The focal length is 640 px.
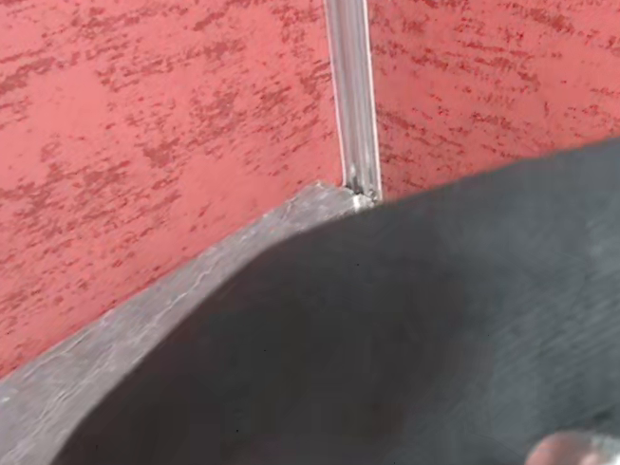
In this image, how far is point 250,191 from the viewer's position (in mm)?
773

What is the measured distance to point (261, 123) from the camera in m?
0.762

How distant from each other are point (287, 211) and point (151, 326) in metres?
0.210

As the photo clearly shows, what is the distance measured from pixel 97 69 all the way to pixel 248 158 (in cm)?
17.7

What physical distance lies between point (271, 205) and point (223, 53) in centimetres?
16.4

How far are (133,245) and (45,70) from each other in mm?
158

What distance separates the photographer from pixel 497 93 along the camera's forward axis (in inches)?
27.16

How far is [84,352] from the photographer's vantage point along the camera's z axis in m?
0.648

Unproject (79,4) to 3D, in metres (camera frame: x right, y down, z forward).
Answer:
(-0.159, -0.153, 0.600)

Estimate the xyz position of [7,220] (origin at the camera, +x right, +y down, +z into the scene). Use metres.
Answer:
(-0.221, 0.000, 0.606)

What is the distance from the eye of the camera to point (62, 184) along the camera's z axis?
628mm

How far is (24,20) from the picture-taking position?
0.577m

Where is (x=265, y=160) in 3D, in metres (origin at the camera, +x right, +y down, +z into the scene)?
(-0.040, -0.068, 0.779)

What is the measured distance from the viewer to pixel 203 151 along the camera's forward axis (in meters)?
0.716

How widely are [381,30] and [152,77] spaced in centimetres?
25.7

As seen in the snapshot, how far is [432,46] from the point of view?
73.2cm

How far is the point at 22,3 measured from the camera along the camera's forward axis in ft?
1.881
